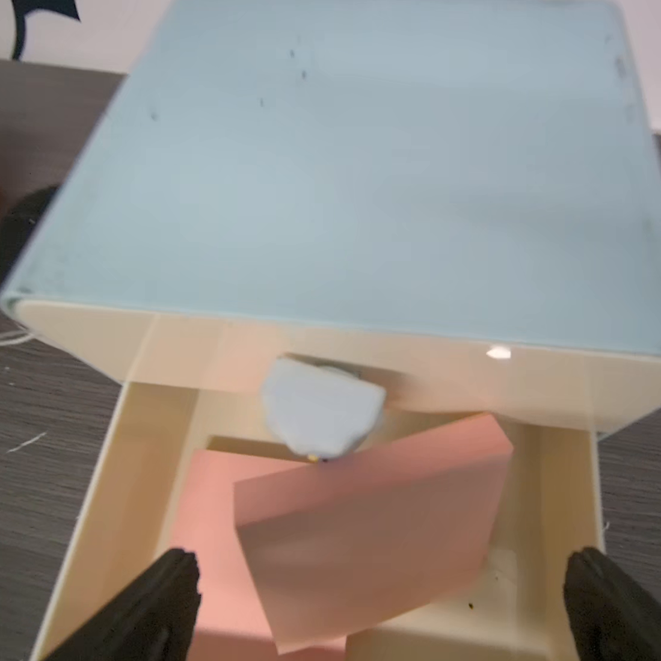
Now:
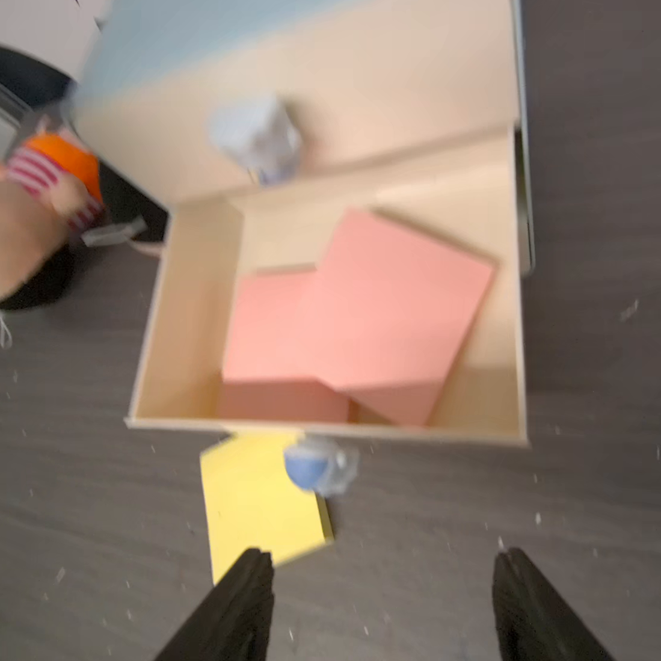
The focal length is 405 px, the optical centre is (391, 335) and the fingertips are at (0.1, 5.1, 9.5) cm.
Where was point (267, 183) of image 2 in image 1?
[323, 460]
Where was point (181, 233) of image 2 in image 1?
[130, 412]
